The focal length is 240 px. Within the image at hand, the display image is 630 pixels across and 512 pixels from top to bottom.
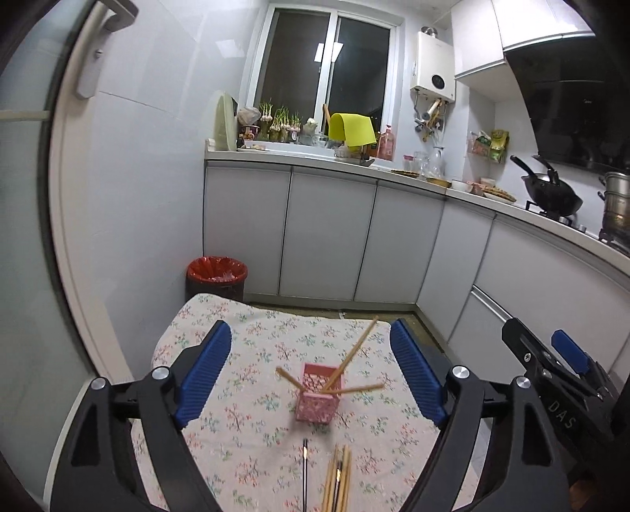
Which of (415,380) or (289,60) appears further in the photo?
(289,60)

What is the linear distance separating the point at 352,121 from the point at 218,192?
79.3 cm

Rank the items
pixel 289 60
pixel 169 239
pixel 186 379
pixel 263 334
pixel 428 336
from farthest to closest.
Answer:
1. pixel 289 60
2. pixel 428 336
3. pixel 169 239
4. pixel 263 334
5. pixel 186 379

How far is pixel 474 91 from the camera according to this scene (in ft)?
3.474

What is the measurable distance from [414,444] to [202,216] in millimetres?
1141

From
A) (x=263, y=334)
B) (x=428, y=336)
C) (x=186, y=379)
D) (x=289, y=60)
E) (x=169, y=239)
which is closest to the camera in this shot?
(x=186, y=379)

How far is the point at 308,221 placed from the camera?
1092 millimetres

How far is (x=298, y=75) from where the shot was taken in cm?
137.2

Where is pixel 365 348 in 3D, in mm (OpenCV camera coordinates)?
(142, 230, 594)

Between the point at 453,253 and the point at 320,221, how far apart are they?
0.657 m

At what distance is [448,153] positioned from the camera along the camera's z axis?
1395mm

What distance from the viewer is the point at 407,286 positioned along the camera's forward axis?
4.181ft

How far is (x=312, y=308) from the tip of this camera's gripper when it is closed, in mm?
1169

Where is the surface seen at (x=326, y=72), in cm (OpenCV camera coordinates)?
(11.1, -136.6, 137.0)

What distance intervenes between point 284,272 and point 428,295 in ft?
2.556

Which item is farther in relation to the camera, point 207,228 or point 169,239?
point 207,228

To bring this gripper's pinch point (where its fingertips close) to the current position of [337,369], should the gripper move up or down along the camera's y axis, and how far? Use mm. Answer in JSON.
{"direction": "down", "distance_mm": 158}

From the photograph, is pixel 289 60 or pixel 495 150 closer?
pixel 495 150

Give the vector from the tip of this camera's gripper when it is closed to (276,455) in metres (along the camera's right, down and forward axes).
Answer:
(-0.058, 0.288, 0.172)

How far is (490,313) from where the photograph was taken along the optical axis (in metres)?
0.736

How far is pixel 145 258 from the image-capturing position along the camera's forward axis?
57.3 centimetres

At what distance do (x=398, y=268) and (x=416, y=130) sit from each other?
103.9 cm

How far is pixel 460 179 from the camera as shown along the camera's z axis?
1298 millimetres

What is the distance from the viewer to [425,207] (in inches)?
43.62

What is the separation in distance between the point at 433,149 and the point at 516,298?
1283 mm

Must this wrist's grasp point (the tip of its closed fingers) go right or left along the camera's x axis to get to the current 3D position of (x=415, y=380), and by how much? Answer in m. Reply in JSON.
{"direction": "right", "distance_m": 0.046}

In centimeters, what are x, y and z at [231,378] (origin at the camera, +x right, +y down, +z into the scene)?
(-16.6, 24.6, 44.4)
